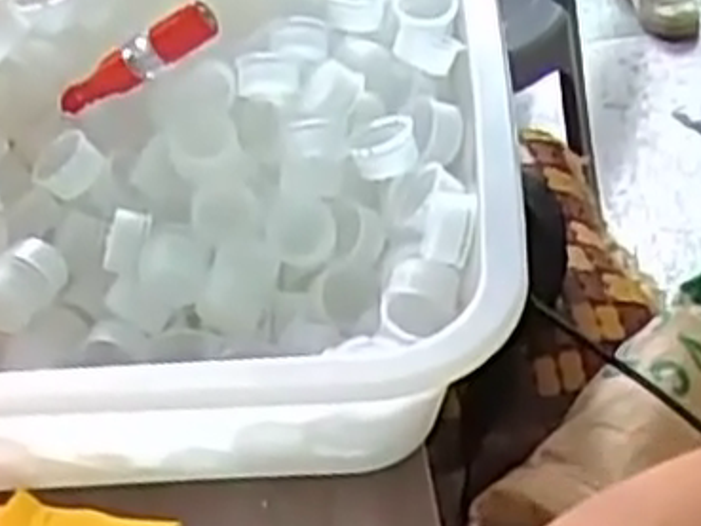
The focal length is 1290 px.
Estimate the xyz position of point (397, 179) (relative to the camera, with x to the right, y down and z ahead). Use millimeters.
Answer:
(20, -35, 537)

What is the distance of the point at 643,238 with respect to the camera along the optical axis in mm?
1588

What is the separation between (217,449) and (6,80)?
0.211m

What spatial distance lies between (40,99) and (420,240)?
7.58 inches

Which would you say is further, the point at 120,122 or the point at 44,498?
the point at 120,122

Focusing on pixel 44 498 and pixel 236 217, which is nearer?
pixel 44 498

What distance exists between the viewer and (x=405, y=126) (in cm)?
53.7

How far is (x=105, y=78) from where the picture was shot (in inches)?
22.65

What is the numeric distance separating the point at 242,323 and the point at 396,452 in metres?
0.093

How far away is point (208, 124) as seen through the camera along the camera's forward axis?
554mm

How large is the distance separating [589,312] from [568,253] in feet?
0.196

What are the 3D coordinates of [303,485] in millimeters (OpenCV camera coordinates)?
(-18, 84, 493)

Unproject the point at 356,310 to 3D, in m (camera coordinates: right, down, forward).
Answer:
(0.003, 0.019, 0.530)

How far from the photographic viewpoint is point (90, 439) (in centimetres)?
45.8

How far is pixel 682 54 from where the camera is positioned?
1.895 metres

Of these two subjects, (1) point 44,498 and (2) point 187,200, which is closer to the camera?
(1) point 44,498

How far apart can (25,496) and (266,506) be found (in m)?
0.089

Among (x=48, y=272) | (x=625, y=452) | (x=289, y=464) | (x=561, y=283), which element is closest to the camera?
(x=289, y=464)

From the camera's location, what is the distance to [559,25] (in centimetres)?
127.9

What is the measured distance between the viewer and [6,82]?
580 millimetres

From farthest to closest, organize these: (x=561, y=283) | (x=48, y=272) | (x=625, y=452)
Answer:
(x=561, y=283) → (x=625, y=452) → (x=48, y=272)

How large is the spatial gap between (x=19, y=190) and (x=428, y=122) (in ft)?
0.578

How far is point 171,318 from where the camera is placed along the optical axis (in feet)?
1.755
